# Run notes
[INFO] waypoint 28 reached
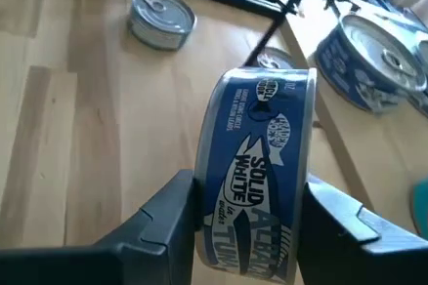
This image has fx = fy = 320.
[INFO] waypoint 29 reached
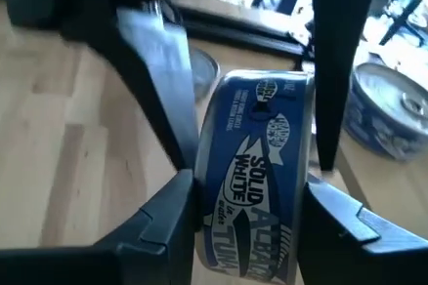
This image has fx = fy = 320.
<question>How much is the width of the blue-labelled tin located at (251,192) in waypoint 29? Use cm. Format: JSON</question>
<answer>{"value_cm": 3.3}</answer>
